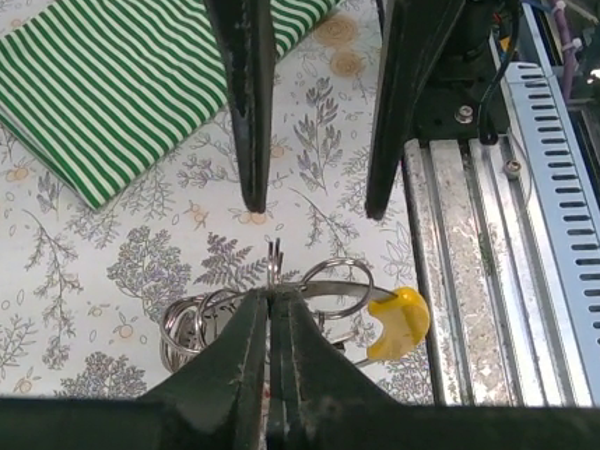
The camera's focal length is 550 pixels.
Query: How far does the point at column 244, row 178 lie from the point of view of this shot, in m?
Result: 0.139 m
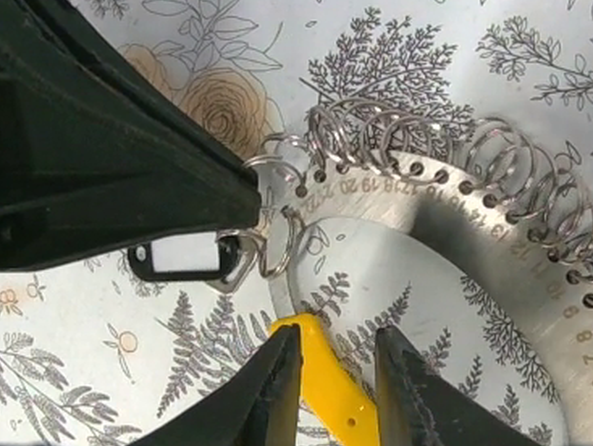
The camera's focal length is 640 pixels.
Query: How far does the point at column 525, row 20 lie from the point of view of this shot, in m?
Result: 0.185 m
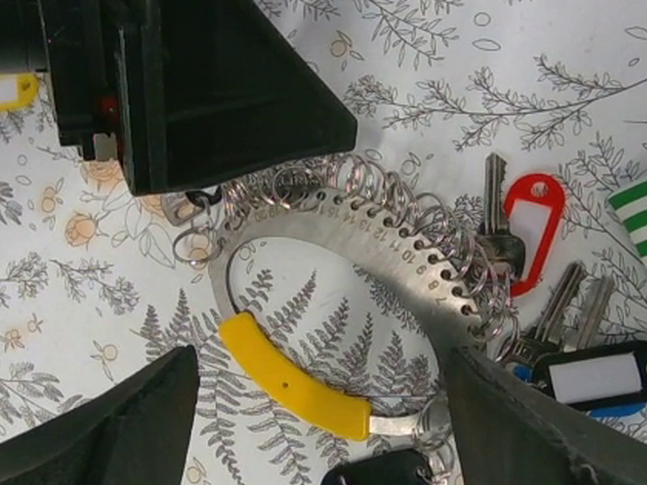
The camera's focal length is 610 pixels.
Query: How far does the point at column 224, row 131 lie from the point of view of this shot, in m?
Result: 0.195 m
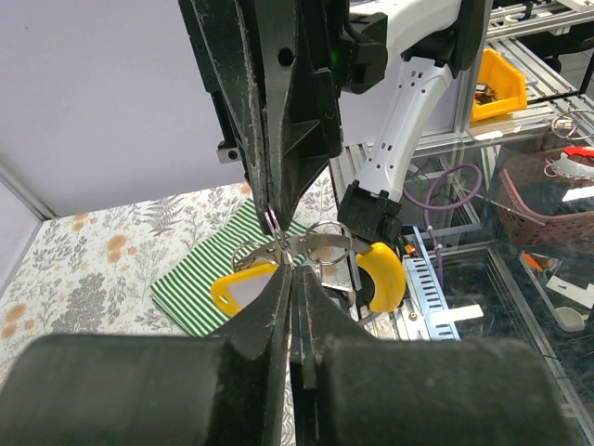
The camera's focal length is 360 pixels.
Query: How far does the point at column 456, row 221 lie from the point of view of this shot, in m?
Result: 0.646 m
